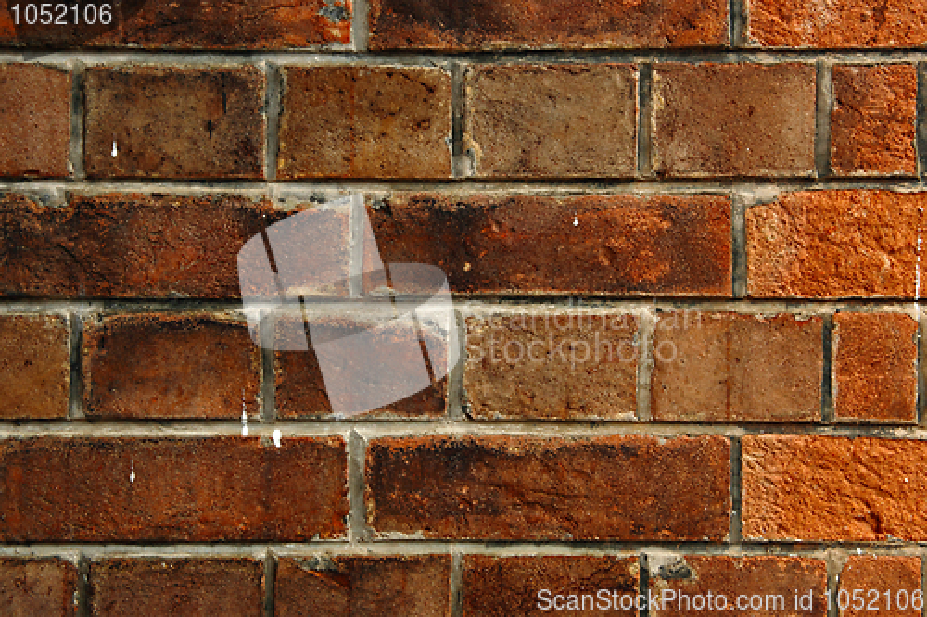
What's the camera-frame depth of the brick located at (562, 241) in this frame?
approx. 43.3 cm
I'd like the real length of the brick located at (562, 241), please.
approx. 21.8 cm
